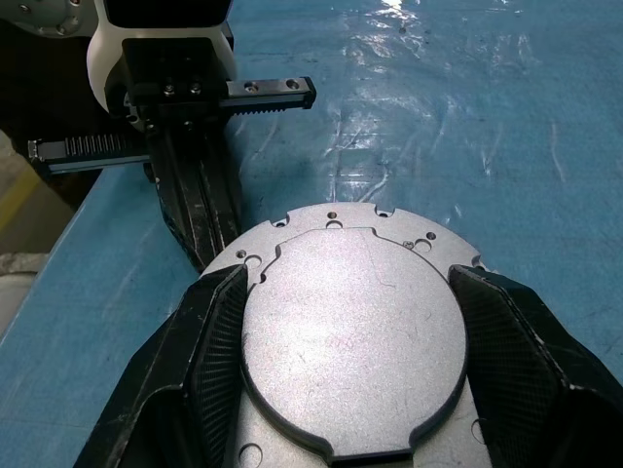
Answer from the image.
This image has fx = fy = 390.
[request] Which sits in front relative to the camera, the point at <88, 321> or the point at <566, 35>?
[reply] the point at <88, 321>
[request] Quick one: depth of the point at <163, 302>?
[reply] 16.3 centimetres
[request] I want to know how far the point at <117, 62> is from the camera.
[reply] 15.5 centimetres
[request] What's the distance to the point at <271, 122> from the camera position?
[reply] 23.0 centimetres
[request] Tell me how far it is between the point at <96, 382> and the point at <88, 321>.
[reply] 2.8 centimetres
[request] Identify whichever of the point at <96, 382> and the point at <227, 252> lies farther from the camera.
[reply] the point at <96, 382>
[request] How much distance lies between the point at <163, 302> and the point at <566, 35>, point to point?
[reply] 31.1 centimetres
